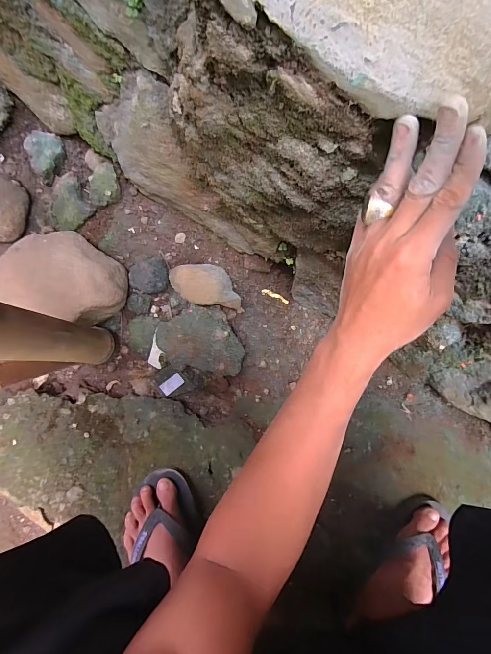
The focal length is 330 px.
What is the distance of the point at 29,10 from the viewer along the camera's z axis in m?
0.444

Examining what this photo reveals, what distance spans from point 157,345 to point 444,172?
51.1 cm

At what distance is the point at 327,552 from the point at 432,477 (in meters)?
0.228

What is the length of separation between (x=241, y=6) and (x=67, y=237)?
49.6cm

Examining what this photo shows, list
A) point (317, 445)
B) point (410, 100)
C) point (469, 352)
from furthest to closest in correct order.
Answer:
point (469, 352) → point (317, 445) → point (410, 100)

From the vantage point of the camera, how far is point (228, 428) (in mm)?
601

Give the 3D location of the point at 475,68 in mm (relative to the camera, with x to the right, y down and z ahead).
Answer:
(124, -140, 179)

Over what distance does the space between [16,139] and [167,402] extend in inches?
25.54

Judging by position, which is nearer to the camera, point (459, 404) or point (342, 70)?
point (342, 70)

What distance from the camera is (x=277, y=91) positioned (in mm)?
271

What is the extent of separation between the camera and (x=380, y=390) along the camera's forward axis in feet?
2.006

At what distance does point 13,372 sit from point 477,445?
754 mm

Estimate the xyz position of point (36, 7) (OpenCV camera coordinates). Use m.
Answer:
(-0.273, -0.418, 0.434)

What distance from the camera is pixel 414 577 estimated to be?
1.635ft

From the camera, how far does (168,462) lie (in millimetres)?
569

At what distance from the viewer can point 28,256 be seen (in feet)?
1.949

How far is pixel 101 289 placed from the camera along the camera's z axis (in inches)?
22.41

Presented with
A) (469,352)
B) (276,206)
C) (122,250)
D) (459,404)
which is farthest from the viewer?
(122,250)

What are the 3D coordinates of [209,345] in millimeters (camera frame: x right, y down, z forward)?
(-63, 33, 589)

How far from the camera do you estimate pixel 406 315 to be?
24.3 centimetres

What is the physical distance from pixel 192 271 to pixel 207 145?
236 millimetres

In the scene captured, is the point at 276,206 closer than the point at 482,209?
No

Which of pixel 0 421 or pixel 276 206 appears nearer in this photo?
pixel 276 206
